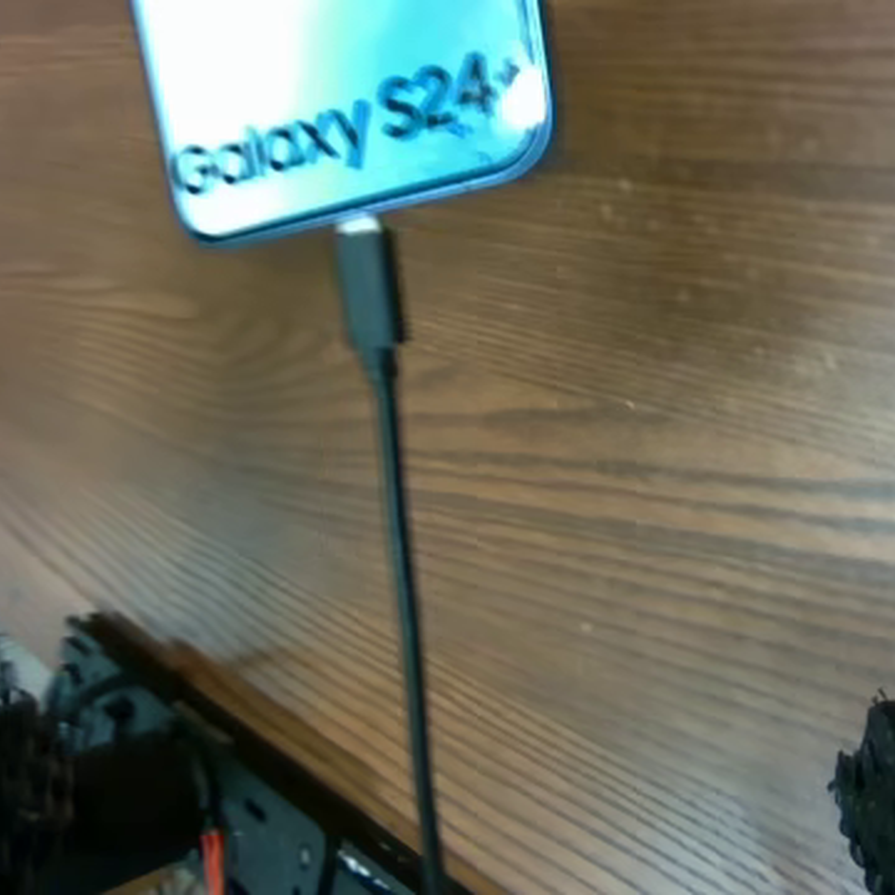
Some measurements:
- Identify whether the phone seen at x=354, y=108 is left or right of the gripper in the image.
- left
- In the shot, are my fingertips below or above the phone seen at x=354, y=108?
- below
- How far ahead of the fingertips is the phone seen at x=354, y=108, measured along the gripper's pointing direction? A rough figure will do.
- approx. 7cm
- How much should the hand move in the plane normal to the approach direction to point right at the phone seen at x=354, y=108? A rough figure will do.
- left by 2cm, up by 7cm
